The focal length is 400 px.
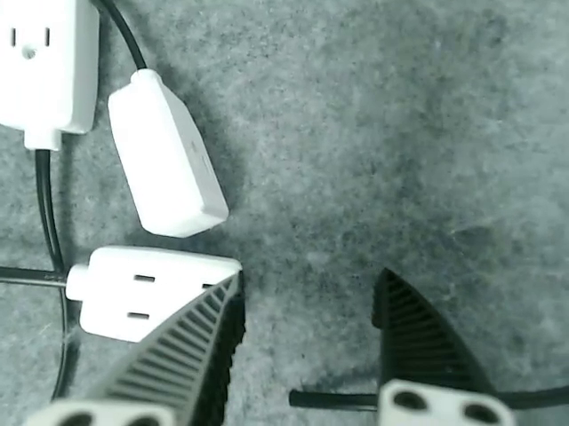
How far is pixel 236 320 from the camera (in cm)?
11.3

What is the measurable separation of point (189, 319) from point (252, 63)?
0.331ft

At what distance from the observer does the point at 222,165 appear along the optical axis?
0.15 metres

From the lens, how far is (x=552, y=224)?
15.0 centimetres

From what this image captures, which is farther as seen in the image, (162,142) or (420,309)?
(162,142)

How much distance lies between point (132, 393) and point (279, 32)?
13.3 cm

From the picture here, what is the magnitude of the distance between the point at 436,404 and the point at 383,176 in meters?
0.09

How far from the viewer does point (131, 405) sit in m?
0.07

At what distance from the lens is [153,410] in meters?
0.07

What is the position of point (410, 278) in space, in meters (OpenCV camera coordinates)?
(0.048, 0.024, 0.150)

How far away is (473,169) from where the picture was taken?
0.15 m

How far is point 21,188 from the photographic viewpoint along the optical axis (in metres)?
0.15

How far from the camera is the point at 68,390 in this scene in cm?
15.1

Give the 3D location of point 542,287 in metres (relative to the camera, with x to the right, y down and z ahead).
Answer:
(0.096, 0.027, 0.149)

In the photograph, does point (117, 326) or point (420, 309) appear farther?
point (117, 326)

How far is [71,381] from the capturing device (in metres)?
0.15

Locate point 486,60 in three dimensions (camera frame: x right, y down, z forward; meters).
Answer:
(0.078, -0.058, 0.153)

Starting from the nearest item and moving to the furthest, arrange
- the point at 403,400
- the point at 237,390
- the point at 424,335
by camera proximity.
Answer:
the point at 403,400
the point at 424,335
the point at 237,390

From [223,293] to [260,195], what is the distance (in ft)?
0.17

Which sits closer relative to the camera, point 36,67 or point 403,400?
point 403,400

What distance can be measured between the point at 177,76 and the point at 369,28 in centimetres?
7.6

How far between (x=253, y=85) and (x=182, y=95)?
28 mm

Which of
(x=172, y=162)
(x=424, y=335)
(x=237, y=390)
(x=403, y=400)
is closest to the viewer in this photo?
(x=403, y=400)
